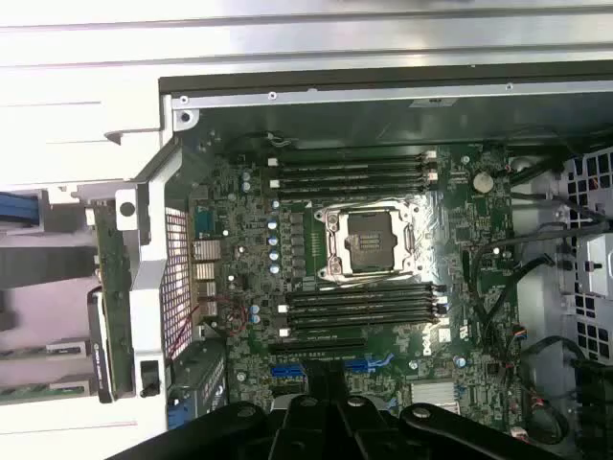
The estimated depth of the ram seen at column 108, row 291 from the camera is 0.300 m.
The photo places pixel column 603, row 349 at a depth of 0.336 m.
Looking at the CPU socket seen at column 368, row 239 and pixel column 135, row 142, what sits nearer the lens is pixel column 135, row 142.
